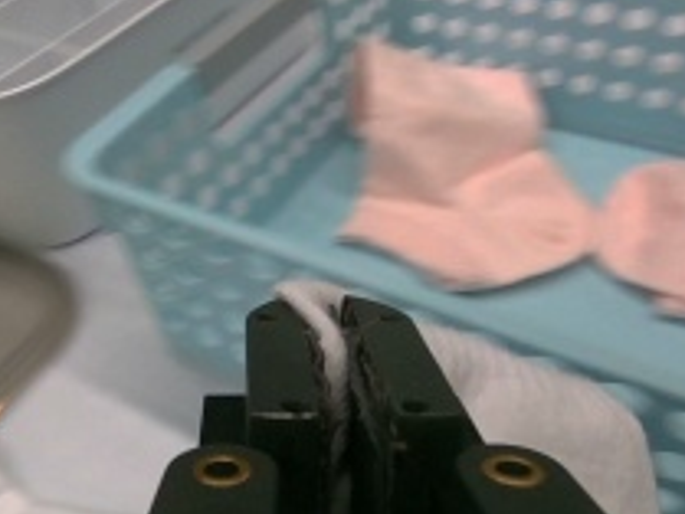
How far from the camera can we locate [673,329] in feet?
0.821

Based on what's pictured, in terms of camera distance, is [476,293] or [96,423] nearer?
[96,423]

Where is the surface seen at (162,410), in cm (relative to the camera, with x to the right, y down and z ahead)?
(-6.2, 5.3, 23.7)

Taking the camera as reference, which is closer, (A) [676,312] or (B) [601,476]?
(B) [601,476]

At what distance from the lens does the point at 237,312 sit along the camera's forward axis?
0.690ft

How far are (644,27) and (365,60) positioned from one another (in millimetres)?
109

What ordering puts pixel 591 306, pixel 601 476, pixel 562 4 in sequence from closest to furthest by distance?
pixel 601 476 < pixel 591 306 < pixel 562 4

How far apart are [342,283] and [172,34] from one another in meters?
0.184

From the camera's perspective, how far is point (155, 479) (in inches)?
8.54

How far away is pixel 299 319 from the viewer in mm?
102

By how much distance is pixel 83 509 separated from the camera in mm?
210

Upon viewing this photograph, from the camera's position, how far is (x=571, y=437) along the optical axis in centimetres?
9.5

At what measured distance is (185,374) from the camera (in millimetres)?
247

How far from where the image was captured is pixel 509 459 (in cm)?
7.0

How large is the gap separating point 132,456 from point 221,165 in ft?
0.362

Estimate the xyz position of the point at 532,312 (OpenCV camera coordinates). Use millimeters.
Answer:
(66, 20, 259)

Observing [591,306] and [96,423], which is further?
[591,306]

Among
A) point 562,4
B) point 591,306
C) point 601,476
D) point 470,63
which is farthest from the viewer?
point 470,63

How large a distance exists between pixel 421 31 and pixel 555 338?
0.773ft

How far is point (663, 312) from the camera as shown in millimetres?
253

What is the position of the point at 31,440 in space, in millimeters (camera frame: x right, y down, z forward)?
(-106, 63, 229)

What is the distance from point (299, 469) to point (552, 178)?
24.6 cm

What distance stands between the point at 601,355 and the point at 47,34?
1.152 feet
